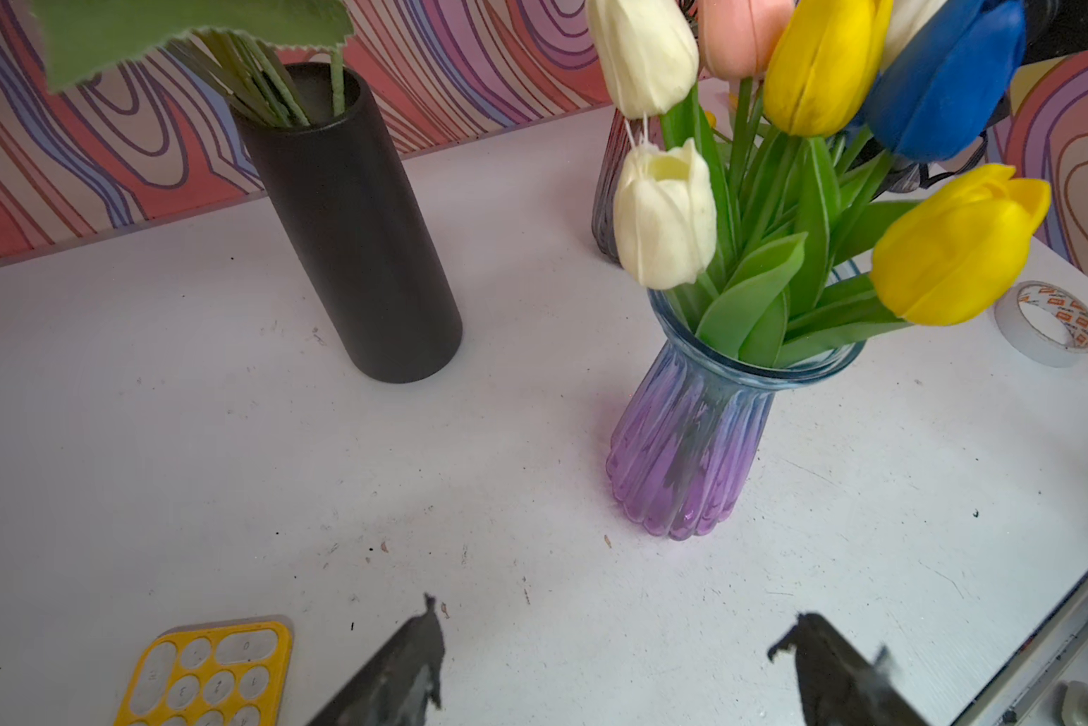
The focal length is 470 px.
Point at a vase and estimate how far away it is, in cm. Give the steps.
Location: (329, 167)
Endpoints: (294, 247), (414, 197)
Span in the image = sqrt((414 - 294)^2 + (247 - 197)^2) = 130 px
Real span ≈ 7.9 cm
Depth = focal length * real span / span in the image = 470 * 7.9 / 130 = 28.6 cm
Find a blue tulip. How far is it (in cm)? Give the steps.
Location: (931, 103)
Endpoints: (916, 35), (996, 105)
Span in the image = sqrt((996 - 916)^2 + (105 - 35)^2) = 106 px
Real span ≈ 3.0 cm
Depth = focal length * real span / span in the image = 470 * 3.0 / 106 = 13.3 cm
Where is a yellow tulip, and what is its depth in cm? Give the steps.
Location: (950, 255)
Endpoints: (931, 196), (1002, 295)
Span in the image = sqrt((1002 - 931)^2 + (295 - 196)^2) = 122 px
Real span ≈ 3.2 cm
Depth = focal length * real span / span in the image = 470 * 3.2 / 122 = 12.3 cm
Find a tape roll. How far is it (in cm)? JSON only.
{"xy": [1053, 353], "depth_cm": 47.8}
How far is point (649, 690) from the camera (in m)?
0.313
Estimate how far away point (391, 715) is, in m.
0.080
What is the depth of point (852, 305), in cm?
18.0
